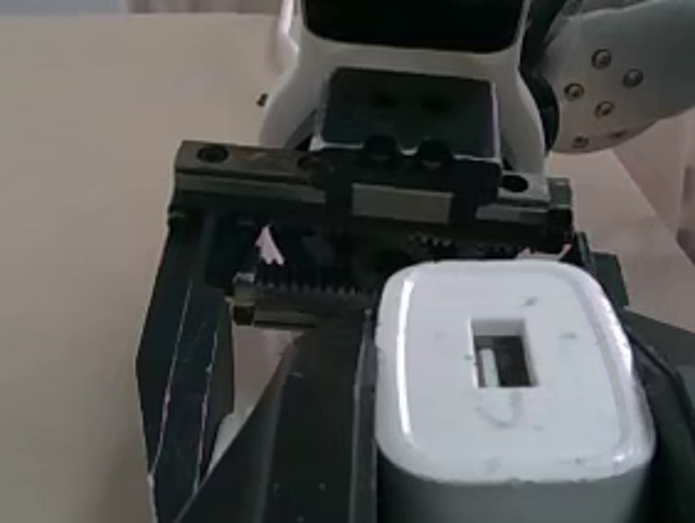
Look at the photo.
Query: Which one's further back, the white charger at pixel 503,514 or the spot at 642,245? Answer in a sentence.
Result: Of the white charger at pixel 503,514 and the spot at 642,245, the more distant from the viewpoint is the spot at 642,245.
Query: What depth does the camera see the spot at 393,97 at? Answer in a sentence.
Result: The range from the camera to the spot at 393,97 is 17.9 cm.
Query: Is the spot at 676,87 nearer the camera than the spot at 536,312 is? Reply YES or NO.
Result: NO.
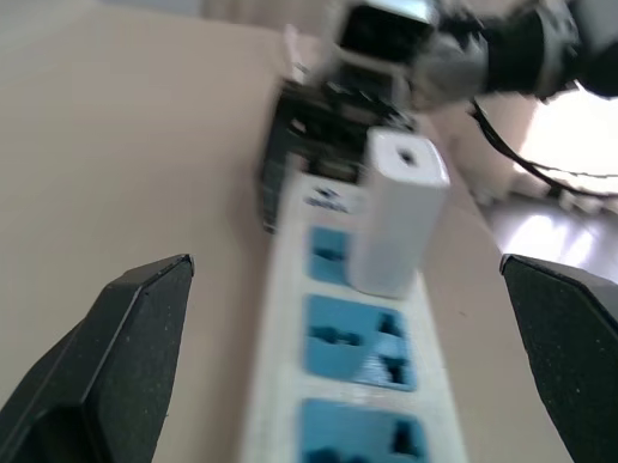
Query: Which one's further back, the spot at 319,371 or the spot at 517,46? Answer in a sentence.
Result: Of the spot at 319,371 and the spot at 517,46, the more distant from the viewpoint is the spot at 517,46.
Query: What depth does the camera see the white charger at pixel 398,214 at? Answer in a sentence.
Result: The range from the camera to the white charger at pixel 398,214 is 14.1 cm.
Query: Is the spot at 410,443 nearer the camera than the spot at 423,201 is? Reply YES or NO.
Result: YES.
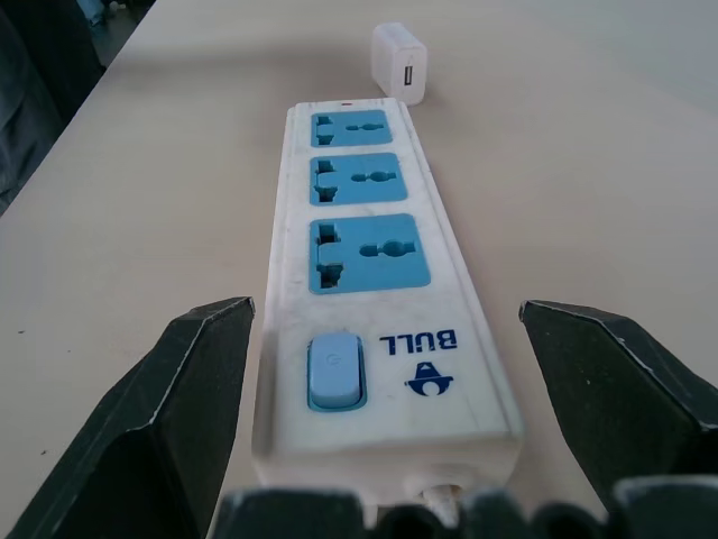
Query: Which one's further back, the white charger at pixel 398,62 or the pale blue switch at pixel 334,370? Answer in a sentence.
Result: Of the white charger at pixel 398,62 and the pale blue switch at pixel 334,370, the more distant from the viewpoint is the white charger.
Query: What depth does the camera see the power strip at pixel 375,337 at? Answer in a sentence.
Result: The range from the camera to the power strip at pixel 375,337 is 10.7 cm.
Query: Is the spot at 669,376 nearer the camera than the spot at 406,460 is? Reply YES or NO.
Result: YES.
